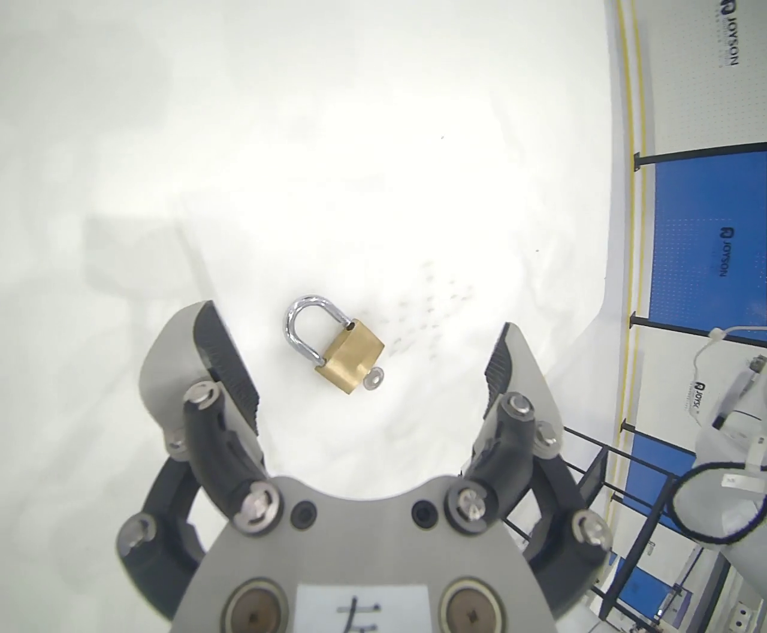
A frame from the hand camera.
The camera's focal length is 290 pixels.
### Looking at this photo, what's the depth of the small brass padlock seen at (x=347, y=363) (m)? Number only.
0.203

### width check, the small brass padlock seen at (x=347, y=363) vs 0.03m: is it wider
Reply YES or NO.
YES

